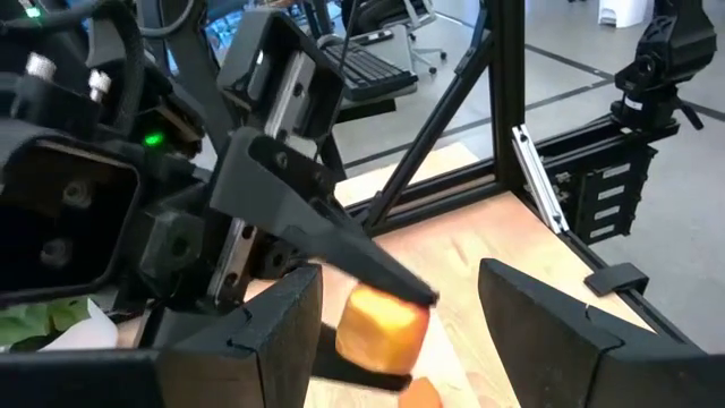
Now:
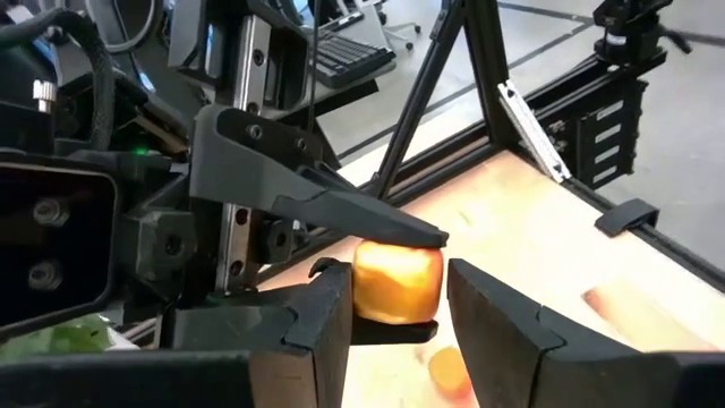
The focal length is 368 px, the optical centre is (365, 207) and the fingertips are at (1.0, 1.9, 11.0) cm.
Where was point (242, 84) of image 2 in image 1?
[278, 111]
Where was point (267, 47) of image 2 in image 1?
[309, 82]
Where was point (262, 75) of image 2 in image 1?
[297, 105]
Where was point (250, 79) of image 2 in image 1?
[286, 109]
